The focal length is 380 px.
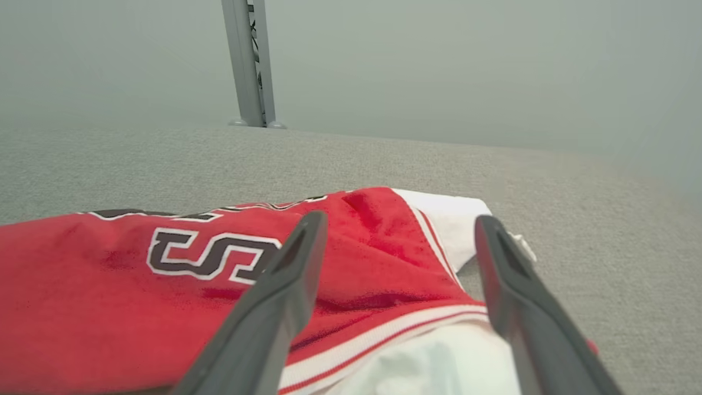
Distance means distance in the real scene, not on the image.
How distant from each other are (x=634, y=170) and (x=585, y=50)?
28.9 centimetres

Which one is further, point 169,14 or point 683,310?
point 169,14

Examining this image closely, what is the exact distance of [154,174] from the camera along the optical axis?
12.56 inches

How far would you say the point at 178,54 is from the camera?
2.168 ft

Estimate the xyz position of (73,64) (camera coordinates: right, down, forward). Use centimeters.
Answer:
(-47.2, -22.8, 69.1)

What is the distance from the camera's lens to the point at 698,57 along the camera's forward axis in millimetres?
521

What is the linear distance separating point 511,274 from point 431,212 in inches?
5.58

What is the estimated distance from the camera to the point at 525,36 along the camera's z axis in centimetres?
56.1

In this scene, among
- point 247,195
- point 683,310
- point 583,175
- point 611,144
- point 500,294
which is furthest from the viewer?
point 611,144

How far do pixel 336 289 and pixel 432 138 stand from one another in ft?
1.837

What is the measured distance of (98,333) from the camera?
172 mm

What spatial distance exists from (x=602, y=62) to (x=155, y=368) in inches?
27.29

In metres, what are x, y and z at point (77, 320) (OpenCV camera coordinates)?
(-0.119, 0.054, 0.176)

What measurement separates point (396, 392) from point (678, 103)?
0.739 meters

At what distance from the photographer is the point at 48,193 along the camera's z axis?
29.5 centimetres

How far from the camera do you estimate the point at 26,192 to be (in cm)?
29.6

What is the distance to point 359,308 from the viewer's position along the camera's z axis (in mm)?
163

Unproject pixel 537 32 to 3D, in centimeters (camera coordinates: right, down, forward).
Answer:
(29.3, -26.2, 55.5)

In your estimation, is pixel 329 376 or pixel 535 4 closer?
pixel 329 376

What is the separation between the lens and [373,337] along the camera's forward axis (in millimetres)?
148

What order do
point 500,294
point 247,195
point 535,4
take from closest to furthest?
point 500,294 → point 247,195 → point 535,4

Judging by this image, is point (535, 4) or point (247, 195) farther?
point (535, 4)

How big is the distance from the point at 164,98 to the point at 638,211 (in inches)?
28.94
